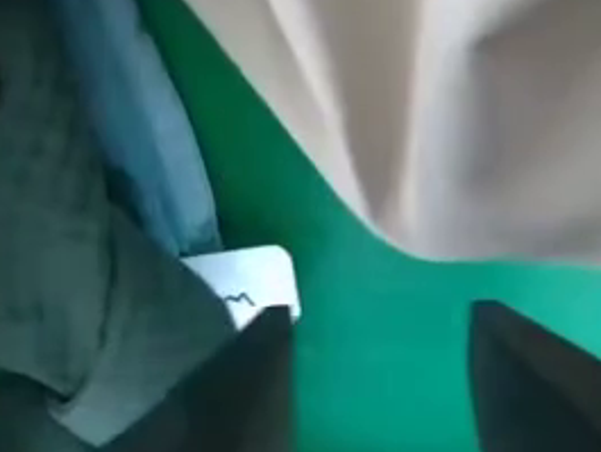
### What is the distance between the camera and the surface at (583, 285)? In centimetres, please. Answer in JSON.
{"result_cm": 20.2}

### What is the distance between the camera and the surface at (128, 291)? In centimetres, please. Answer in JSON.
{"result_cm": 14.3}

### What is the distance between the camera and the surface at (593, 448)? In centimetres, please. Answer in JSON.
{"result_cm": 6.8}

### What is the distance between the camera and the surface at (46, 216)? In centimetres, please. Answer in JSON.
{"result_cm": 13.2}

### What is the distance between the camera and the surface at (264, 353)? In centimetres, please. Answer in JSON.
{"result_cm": 8.6}

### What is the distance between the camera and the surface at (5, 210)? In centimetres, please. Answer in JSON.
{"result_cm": 12.9}

